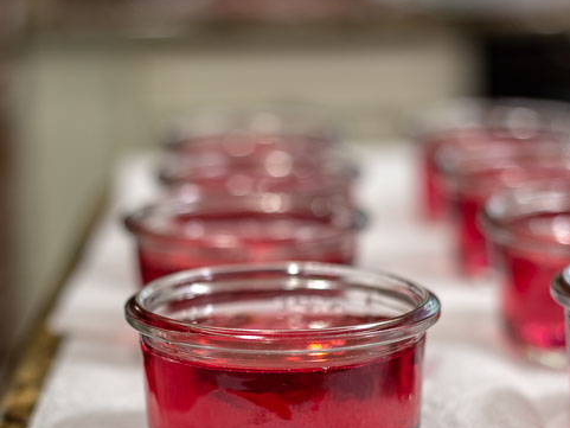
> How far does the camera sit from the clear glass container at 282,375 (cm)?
50.0 centimeters
